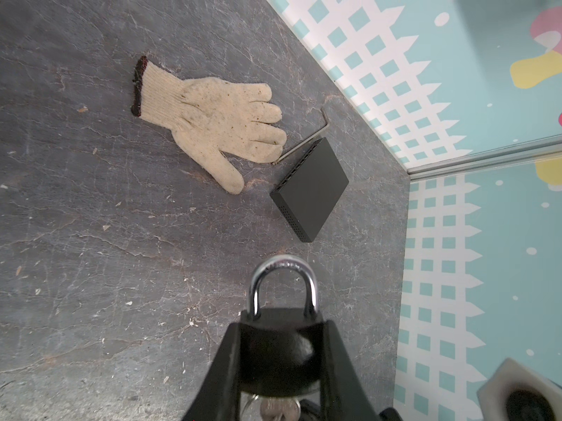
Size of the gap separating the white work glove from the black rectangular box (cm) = 2.9
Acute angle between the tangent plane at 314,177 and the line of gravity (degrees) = 89
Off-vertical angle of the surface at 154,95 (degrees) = 85
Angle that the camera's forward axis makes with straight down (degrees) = 40
